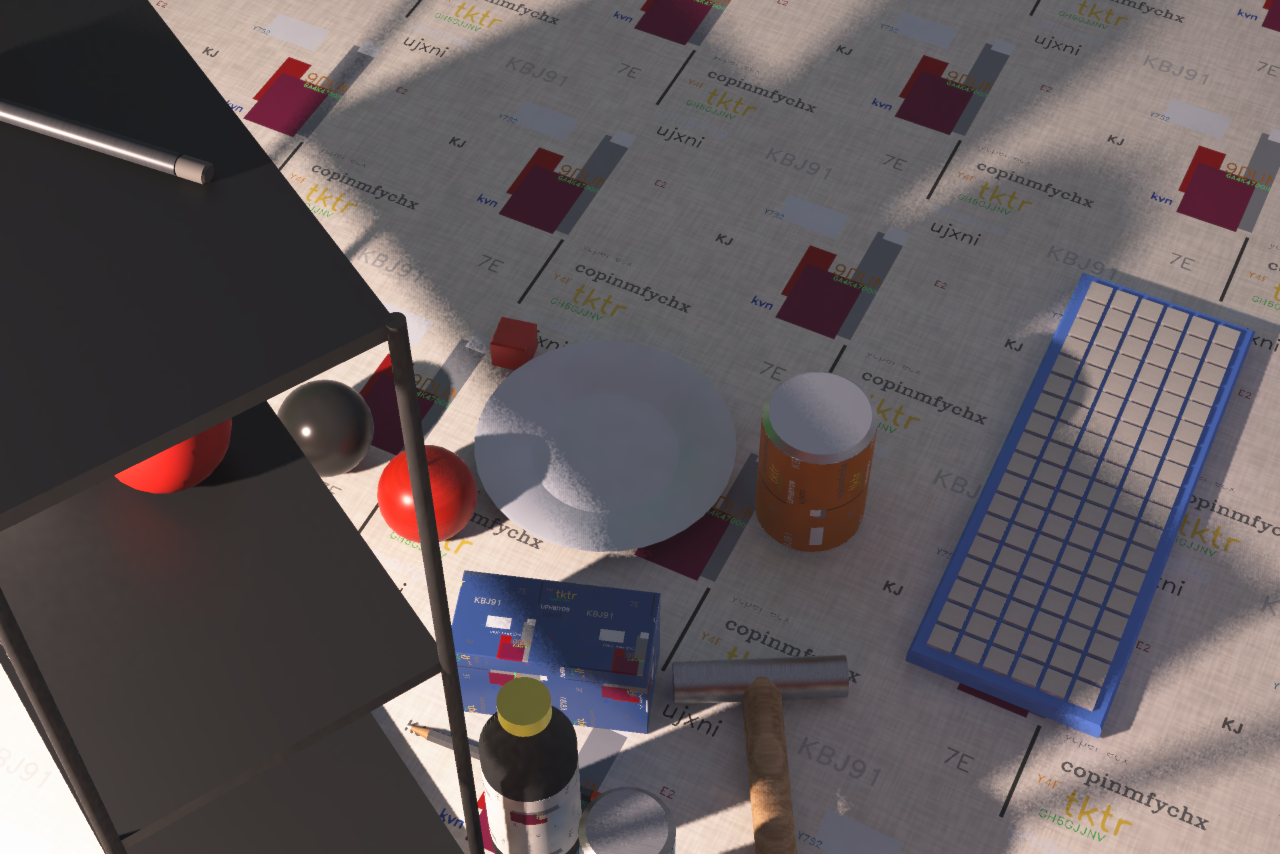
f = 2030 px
Prompt: Is the hammer @ column 764, row 724 more than 0.64 m from where the picture was taken? Write 1 for yes and 0 for no.
Response: 1

Prompt: So how far away from us is pixel column 1068, row 686 in this picture in meters?
Response: Measured from the camera, pixel column 1068, row 686 is 1.28 m away.

Prompt: what depth is the can @ column 815, row 460 at
[meters]
Response: Along the camera's viewing axis, the can @ column 815, row 460 is 1.27 m out.

